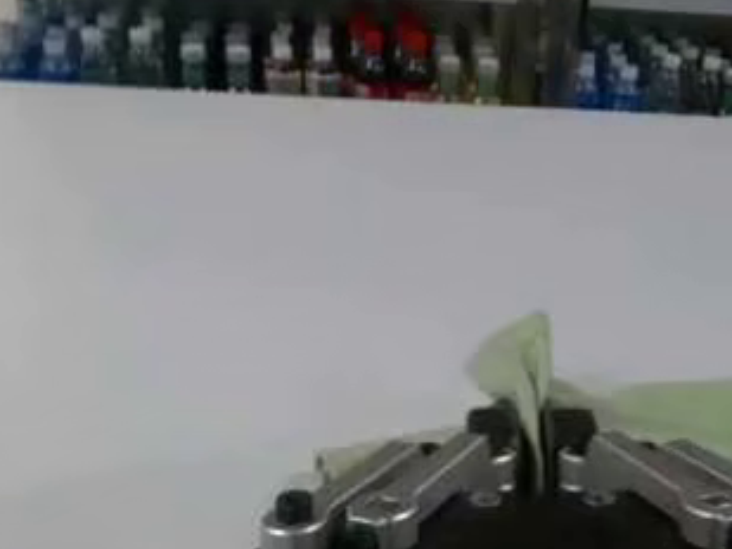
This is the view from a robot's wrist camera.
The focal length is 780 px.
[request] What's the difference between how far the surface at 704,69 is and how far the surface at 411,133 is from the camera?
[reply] Roughly 86.2cm
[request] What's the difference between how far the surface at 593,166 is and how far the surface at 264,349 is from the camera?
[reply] Roughly 16.2cm
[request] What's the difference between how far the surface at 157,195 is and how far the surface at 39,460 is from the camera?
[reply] Roughly 15.3cm
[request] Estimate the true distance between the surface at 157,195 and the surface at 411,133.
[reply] Roughly 16.8cm
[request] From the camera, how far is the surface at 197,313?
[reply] Roughly 33.4cm
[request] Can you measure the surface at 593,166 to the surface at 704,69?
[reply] Roughly 106.1cm
